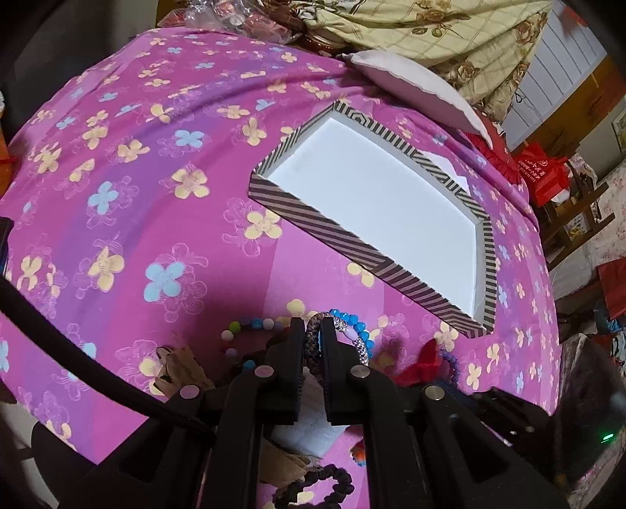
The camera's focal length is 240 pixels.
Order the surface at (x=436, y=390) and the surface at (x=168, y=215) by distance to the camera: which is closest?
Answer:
The surface at (x=436, y=390), by the look of it.
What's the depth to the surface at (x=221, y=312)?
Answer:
Approximately 18.2 centimeters.
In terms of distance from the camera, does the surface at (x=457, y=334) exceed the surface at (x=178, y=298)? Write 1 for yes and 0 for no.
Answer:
1
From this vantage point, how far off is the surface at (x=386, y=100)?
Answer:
Around 45.8 centimeters.
